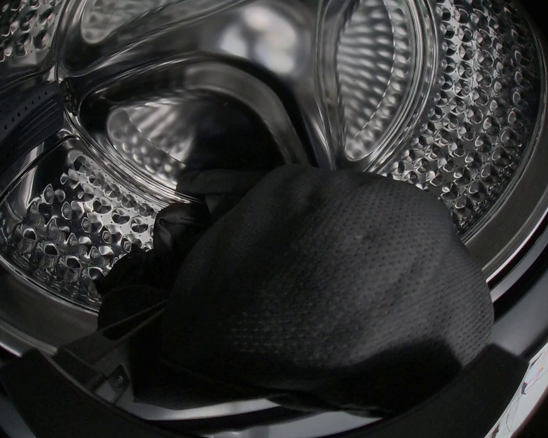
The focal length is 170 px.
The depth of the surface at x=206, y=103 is 5.7 inches.
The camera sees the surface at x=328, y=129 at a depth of 7.8 inches.
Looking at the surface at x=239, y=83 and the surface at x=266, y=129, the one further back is the surface at x=266, y=129.
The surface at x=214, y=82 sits 5.0 inches from the camera.
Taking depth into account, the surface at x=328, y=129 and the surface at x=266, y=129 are 3.3 inches apart.
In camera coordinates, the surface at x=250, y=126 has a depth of 6.9 inches.
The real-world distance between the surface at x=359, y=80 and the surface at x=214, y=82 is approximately 6.8 inches.
